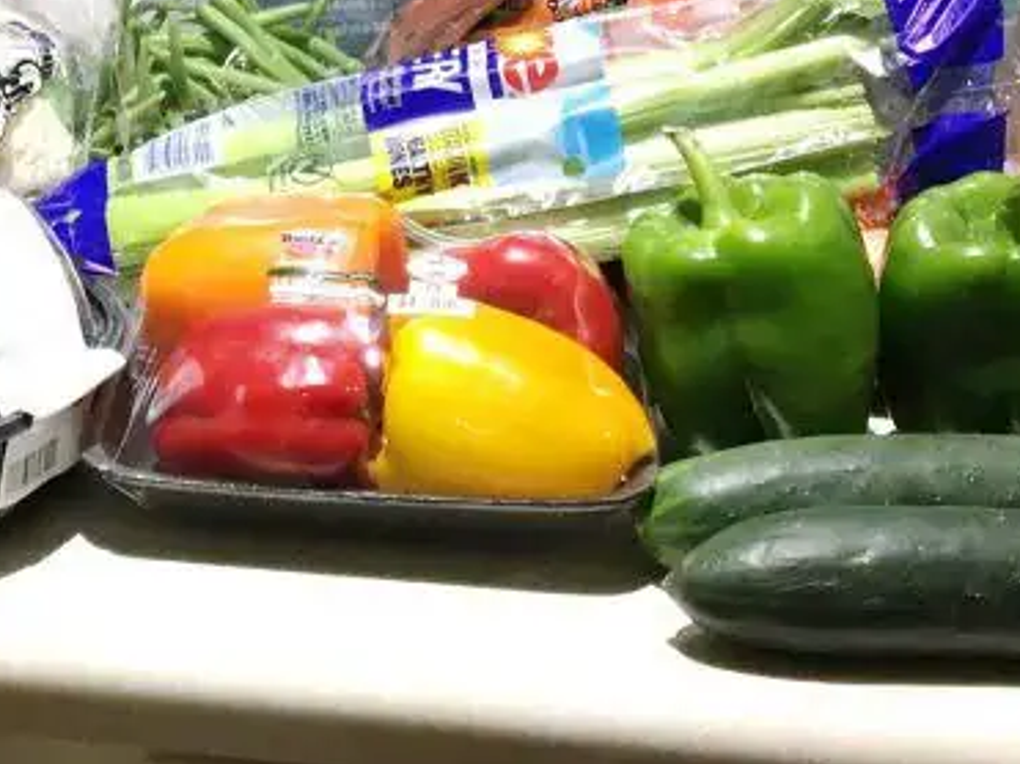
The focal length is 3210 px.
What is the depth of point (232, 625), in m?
0.934
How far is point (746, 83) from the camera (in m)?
1.064
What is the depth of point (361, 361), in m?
0.962
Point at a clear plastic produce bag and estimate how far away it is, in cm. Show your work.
Pixel: (614, 103)
Opposite edges: (50, 212), (1004, 37)
Span in the image = √((1004 − 50)² + (212 − 37)²) = 970 px
Real span ≈ 32.3 cm
Distance from the camera = focal length × real span / span in the image = 3210 × 32.3 / 970 = 106.9 cm
